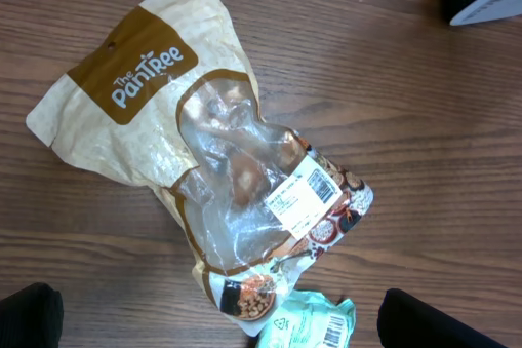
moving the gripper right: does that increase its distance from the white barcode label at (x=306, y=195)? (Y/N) N.
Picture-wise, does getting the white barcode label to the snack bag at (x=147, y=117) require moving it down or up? Up.
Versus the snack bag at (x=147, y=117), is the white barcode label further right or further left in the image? Right.
